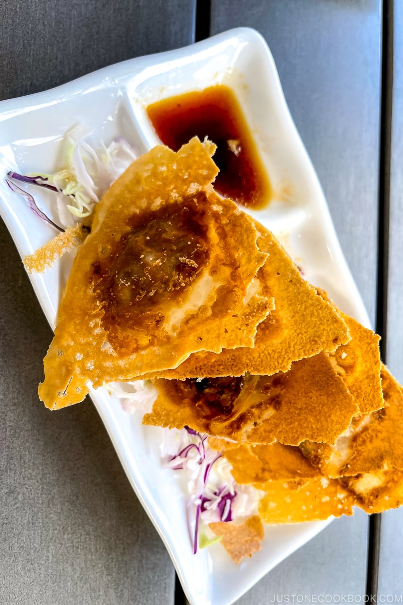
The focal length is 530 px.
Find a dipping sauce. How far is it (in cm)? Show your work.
Location: (223, 132)
Opposite edges: (176, 96), (269, 200)
Size in pixels = √((269 - 176)² + (200 - 96)²) = 140 px
Physical size ≈ 5.6 cm
Distance = focal length × physical size / size in pixels = 530 × 5.6 / 140 = 21.2 cm
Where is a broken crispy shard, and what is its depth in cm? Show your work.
Location: (155, 278)
Opposite edges: (59, 407), (213, 145)
Size in pixels = √((213 - 59)² + (407 - 145)²) = 304 px
Physical size ≈ 9.8 cm
Distance = focal length × physical size / size in pixels = 530 × 9.8 / 304 = 17.1 cm
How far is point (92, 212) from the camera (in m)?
0.185
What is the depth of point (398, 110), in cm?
24.8
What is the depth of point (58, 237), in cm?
17.8
